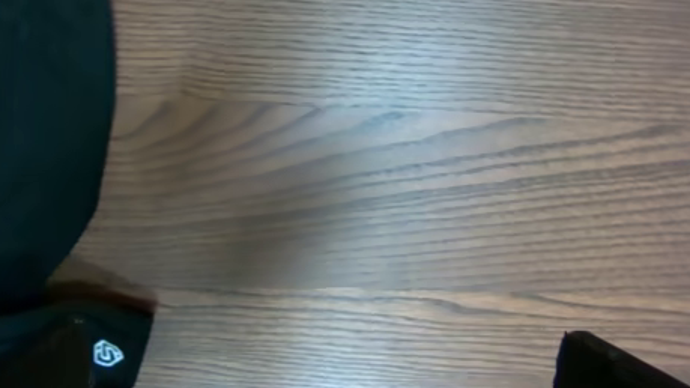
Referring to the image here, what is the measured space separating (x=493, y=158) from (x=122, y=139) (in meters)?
0.239

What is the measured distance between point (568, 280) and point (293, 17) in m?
0.255

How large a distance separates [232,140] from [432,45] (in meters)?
0.140

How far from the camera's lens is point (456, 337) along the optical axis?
0.343 metres

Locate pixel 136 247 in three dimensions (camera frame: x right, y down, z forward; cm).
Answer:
(-13.6, 3.4, 31.3)

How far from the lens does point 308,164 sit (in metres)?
0.313

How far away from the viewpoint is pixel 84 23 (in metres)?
0.278

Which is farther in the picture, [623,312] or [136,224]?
[623,312]

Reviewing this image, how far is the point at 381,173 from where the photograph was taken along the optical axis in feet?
1.045

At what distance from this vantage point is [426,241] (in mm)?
329

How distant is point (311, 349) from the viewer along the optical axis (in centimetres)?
33.5

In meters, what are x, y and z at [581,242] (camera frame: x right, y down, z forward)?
(0.161, 0.033, 0.339)

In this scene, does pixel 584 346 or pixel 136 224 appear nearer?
pixel 584 346

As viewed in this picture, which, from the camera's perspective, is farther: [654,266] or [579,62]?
[654,266]

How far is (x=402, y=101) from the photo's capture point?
0.312 m

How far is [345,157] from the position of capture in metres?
0.315

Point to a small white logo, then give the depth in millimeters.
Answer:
(107, 352), 309 millimeters

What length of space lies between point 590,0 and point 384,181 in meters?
0.175
